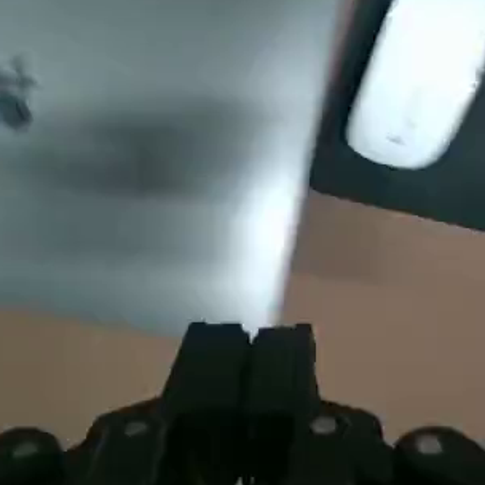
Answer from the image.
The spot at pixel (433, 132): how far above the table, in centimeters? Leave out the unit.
2.4

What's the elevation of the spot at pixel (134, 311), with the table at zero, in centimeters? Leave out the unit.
9.2

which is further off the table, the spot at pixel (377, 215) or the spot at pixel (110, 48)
spot at pixel (110, 48)

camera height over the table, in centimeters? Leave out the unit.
34.8

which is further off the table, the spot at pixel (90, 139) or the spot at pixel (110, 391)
spot at pixel (90, 139)

